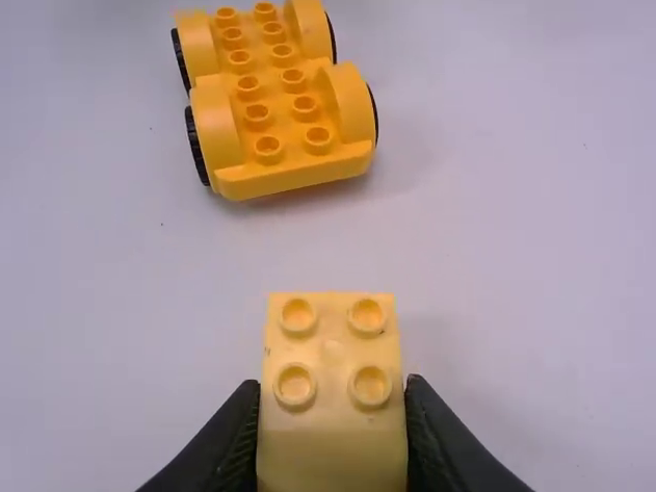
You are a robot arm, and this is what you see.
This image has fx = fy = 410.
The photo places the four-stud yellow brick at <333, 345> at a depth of 9.1 cm.
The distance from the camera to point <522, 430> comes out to 10.2 cm.
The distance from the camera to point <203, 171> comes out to 13.1 cm.
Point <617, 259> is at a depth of 13.2 cm.
